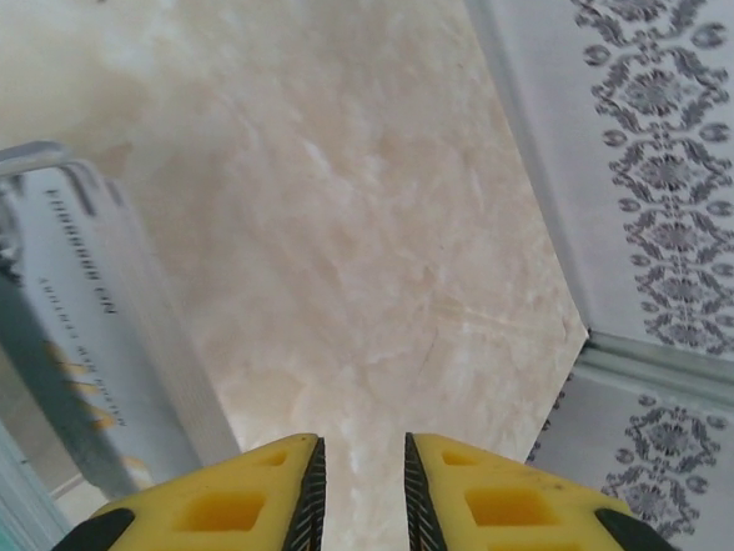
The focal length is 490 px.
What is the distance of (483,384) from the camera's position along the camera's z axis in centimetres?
33.5

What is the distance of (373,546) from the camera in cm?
28.0

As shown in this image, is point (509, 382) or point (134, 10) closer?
point (134, 10)

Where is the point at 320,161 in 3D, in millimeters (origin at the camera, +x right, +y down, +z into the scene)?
(-20, -49, 212)

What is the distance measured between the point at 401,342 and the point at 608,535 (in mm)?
211

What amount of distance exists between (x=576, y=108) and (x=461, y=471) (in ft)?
1.01

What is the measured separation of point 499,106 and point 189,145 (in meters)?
0.20

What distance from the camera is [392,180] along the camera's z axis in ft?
0.80

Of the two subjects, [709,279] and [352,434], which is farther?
[709,279]

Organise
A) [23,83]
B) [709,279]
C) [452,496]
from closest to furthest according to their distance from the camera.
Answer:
[452,496]
[23,83]
[709,279]

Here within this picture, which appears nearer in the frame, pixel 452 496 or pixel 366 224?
pixel 452 496

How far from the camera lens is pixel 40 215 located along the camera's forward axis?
0.09m

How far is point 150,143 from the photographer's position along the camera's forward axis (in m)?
0.16

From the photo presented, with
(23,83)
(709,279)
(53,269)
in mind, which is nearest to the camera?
(53,269)

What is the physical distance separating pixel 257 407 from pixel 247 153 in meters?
0.11

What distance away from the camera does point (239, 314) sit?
0.20 m

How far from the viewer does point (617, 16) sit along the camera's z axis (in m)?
0.26

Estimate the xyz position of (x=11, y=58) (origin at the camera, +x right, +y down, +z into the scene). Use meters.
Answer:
(-0.099, -0.061, 0.134)

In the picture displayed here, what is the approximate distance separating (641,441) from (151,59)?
0.48 meters

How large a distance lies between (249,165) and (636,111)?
245mm

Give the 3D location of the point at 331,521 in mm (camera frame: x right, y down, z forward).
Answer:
(-18, 126, 252)

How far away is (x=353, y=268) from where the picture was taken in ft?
0.77

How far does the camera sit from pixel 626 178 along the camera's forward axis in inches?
13.39
